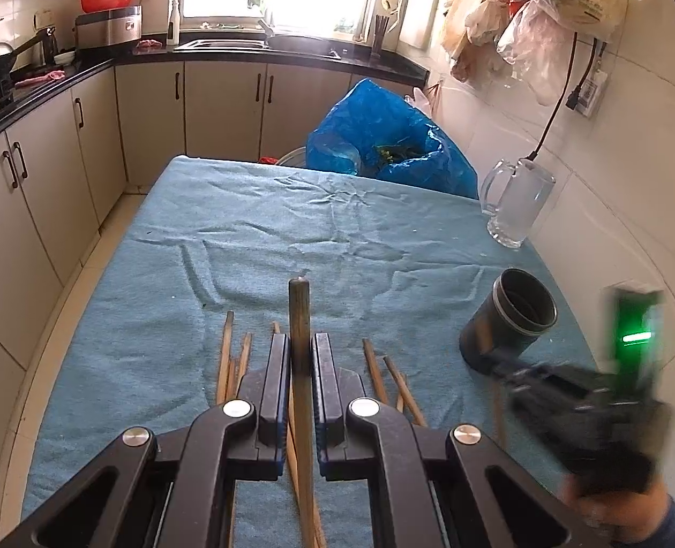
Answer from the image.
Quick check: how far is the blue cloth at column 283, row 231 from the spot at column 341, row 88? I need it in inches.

approx. 44.7 in

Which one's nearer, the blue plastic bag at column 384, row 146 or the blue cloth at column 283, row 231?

the blue cloth

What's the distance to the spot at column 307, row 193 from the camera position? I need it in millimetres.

approx. 520 mm

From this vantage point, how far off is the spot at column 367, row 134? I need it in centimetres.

approx. 79.8 cm

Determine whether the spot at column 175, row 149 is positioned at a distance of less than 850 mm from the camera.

nope

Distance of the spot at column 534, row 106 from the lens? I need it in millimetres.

approx. 664 mm

